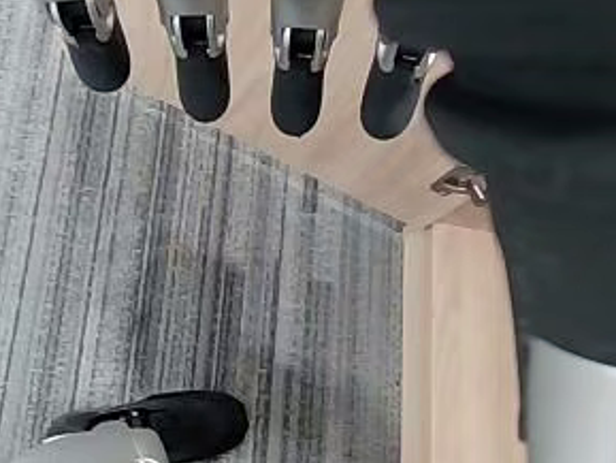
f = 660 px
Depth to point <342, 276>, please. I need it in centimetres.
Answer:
About 71.7 cm from the camera.
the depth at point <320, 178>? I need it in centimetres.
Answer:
Looks like 69.1 cm.
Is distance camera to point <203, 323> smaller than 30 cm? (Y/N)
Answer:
N
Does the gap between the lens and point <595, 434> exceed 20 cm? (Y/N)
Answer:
N
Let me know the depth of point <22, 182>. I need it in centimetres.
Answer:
That's 62.4 cm.
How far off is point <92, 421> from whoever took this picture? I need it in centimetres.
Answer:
Approximately 58.1 cm.
